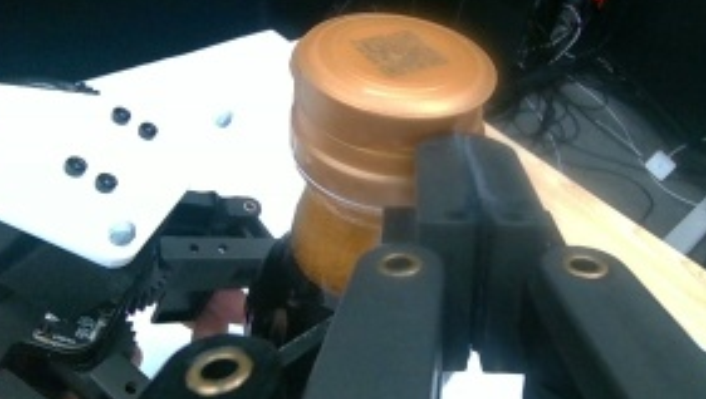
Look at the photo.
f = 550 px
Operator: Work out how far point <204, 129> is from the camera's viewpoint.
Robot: Looks like 143 mm.
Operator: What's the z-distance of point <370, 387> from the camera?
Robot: The depth is 54 mm.
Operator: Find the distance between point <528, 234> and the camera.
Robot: 76 mm.
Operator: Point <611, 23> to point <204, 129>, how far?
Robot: That's roughly 1978 mm.
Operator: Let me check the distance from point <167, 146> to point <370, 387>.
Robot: Roughly 98 mm in a straight line.
